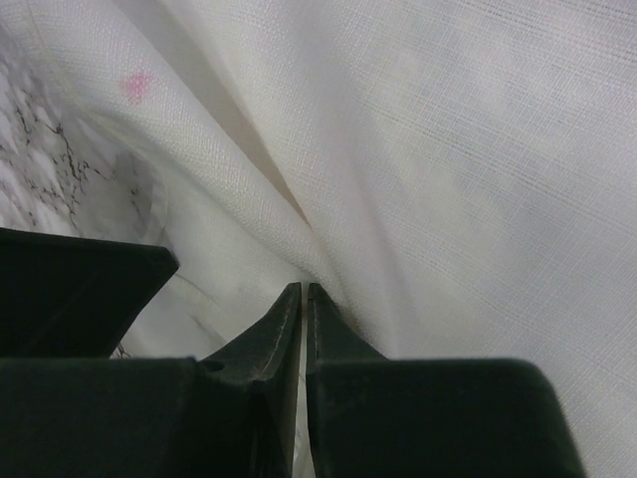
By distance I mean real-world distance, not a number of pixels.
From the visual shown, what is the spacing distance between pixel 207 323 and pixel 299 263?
62mm

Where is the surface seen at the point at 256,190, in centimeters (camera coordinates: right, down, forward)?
(-2.3, -1.8, 14.1)

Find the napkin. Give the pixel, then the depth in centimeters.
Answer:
[419,149], 12.7 centimeters

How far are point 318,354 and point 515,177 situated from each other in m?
0.081

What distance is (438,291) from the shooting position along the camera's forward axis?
0.133 m

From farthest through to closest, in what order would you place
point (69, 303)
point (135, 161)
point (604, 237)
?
point (135, 161) > point (69, 303) > point (604, 237)

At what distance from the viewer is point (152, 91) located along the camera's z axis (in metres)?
0.127

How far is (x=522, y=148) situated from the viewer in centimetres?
11.5

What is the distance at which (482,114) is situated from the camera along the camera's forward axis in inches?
4.62

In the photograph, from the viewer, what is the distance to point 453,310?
0.133 m

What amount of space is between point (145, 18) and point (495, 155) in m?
0.149

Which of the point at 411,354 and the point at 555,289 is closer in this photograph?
the point at 555,289

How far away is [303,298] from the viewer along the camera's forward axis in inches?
5.46

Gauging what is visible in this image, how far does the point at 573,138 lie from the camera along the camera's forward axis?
0.109 meters

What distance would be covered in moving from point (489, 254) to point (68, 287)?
0.459ft

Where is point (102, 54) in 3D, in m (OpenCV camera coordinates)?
(-0.070, -0.060, 0.124)

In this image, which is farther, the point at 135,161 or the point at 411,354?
the point at 135,161

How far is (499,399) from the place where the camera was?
0.032 m
